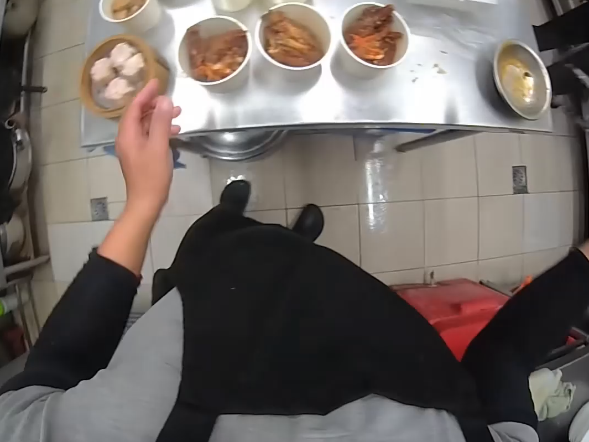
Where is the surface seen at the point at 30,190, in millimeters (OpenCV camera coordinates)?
(-1362, -154, 1375)

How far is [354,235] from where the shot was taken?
143.6cm

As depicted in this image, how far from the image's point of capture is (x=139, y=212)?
0.349 metres

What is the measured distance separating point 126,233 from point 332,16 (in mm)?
478

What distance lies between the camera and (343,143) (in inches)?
54.51

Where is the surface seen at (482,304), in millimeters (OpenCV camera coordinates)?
(677, 295, 1056)

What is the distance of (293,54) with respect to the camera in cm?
45.2

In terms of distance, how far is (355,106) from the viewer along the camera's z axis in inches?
21.20

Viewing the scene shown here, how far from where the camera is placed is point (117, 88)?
0.441 meters

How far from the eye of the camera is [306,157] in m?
1.354

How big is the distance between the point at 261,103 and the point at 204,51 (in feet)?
0.412

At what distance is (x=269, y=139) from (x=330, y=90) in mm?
593

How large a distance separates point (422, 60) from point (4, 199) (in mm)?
1609

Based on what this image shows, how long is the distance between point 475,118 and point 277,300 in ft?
1.646

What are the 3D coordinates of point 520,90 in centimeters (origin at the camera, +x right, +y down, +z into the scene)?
(46.2, -25.4, 53.6)

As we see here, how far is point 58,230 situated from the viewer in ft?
4.748

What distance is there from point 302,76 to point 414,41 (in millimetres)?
218

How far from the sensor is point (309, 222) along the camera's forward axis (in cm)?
139.7
